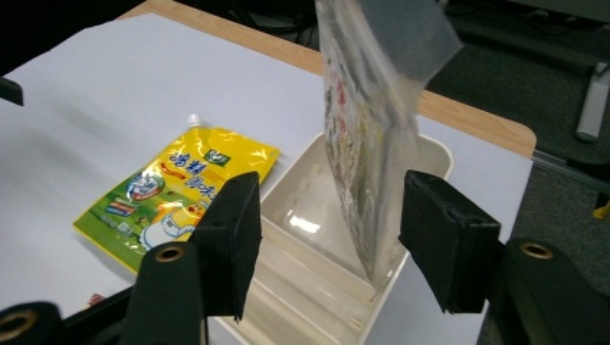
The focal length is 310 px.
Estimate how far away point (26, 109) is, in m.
0.473
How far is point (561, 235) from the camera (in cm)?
102.0
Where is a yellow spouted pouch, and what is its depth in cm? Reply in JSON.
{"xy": [147, 213], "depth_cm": 34.0}
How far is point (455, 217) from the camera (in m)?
0.073
